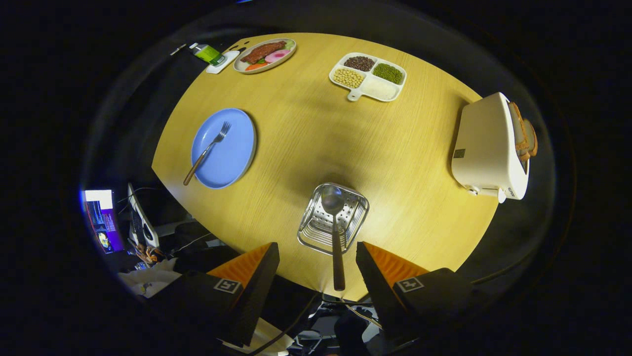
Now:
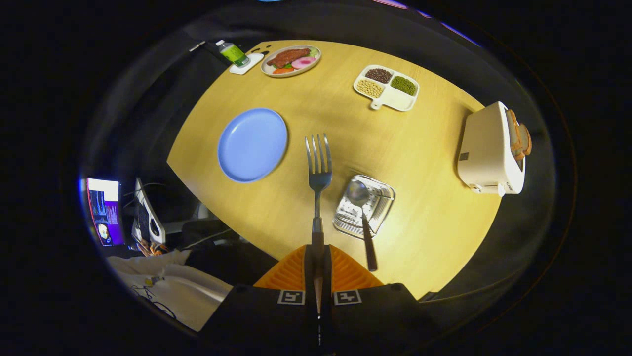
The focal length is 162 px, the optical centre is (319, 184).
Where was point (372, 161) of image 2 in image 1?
[350, 161]
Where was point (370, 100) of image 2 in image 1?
[348, 90]
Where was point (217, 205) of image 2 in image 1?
[197, 210]
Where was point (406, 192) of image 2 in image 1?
[391, 193]
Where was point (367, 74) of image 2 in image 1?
[346, 63]
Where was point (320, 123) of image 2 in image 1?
[291, 120]
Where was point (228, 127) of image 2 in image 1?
[200, 130]
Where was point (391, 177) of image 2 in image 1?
[372, 177]
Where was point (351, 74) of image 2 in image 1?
[328, 64]
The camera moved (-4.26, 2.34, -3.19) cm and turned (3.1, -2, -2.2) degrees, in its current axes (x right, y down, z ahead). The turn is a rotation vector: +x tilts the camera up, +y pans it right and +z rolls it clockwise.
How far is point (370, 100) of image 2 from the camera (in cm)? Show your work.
Match in image 1: (348, 90)
Lens distortion: too large to triangulate
Depth by eye ~ 33.1 cm
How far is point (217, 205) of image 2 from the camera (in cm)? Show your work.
Match in image 1: (197, 210)
Lens distortion: too large to triangulate
Depth by eye ~ 38.8 cm
